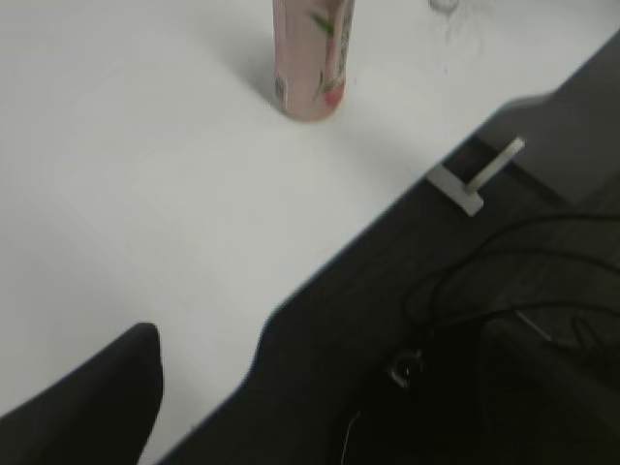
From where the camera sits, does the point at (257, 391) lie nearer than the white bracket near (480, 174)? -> yes
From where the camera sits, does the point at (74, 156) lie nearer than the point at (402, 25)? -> yes
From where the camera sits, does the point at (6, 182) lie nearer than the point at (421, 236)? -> yes
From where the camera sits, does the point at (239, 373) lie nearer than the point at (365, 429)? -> yes
